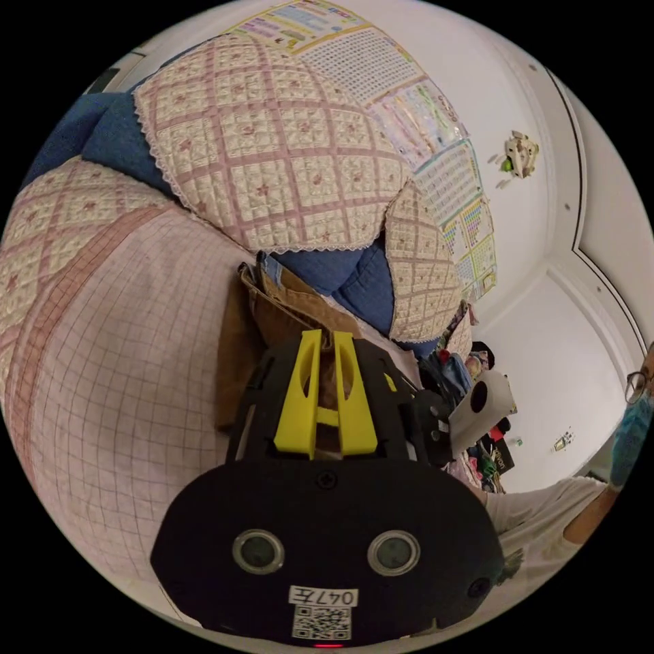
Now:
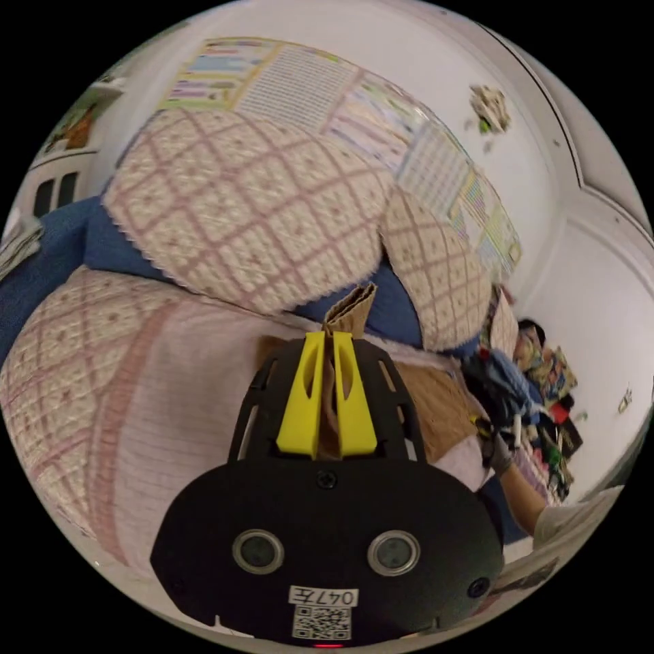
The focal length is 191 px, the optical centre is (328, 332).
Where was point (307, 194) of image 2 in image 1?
[337, 152]
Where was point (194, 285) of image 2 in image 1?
[188, 197]
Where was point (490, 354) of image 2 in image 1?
[451, 356]
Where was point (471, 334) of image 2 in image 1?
[432, 336]
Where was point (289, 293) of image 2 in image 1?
[285, 236]
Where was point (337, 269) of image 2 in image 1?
[338, 230]
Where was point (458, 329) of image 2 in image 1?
[423, 327]
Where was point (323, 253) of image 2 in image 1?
[332, 211]
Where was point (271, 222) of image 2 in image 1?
[294, 162]
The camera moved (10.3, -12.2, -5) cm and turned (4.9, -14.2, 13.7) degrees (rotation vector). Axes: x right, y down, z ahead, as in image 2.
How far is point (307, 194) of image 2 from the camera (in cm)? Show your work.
Same point in image 1: (337, 152)
Lens distortion: too large to triangulate
Depth ≈ 71.3 cm
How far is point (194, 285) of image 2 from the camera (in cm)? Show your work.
Same point in image 1: (188, 197)
Lens distortion: too large to triangulate
Depth ≈ 67.6 cm
